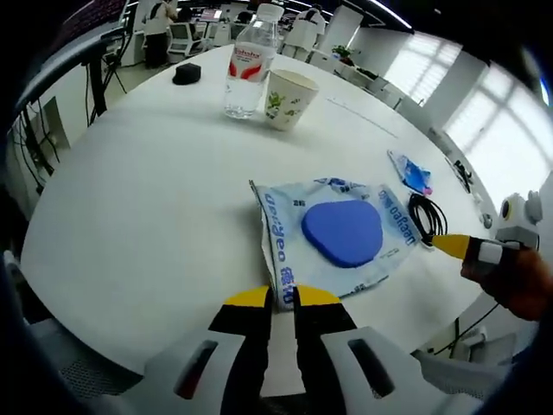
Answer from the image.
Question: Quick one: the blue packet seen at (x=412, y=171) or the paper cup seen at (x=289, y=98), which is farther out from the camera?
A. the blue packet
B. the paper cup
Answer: A

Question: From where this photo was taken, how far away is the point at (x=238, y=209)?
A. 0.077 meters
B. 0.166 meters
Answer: B

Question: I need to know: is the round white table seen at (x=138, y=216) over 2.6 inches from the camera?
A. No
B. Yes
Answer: B

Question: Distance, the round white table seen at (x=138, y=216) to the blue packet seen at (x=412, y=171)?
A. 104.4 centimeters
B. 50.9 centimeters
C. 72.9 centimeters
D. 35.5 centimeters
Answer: B

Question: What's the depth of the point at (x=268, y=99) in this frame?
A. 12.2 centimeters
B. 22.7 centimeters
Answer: B

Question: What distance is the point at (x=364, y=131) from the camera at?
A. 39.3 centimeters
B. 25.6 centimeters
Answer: A

